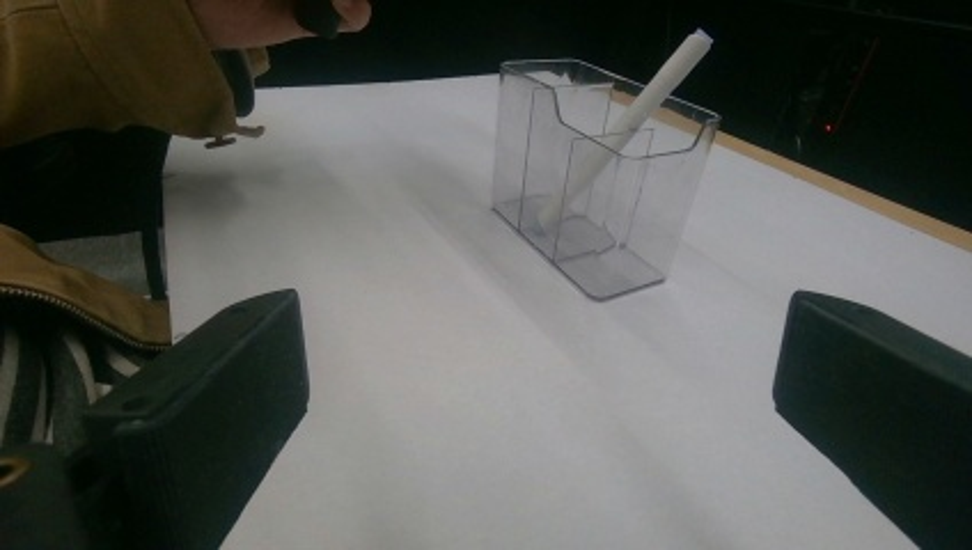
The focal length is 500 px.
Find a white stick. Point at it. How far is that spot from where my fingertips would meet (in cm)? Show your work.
Where the fingertips would meet: pixel (524, 303), depth ≈ 11.2 cm
White stick: pixel (693, 49), depth ≈ 25.8 cm
Ahead = object depth − fingertip depth = 25.8 − 11.2 = 14.6 cm
Right of the fingertips ≈ 10.0 cm
Down from the fingertips ≈ -12.4 cm
Total distance = √(ahead² + right² + down²) = √(14.6² + 10.0² + (-12.4)²) = 21.6 cm
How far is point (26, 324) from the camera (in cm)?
23.3
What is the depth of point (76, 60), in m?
0.285
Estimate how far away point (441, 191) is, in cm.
38.4
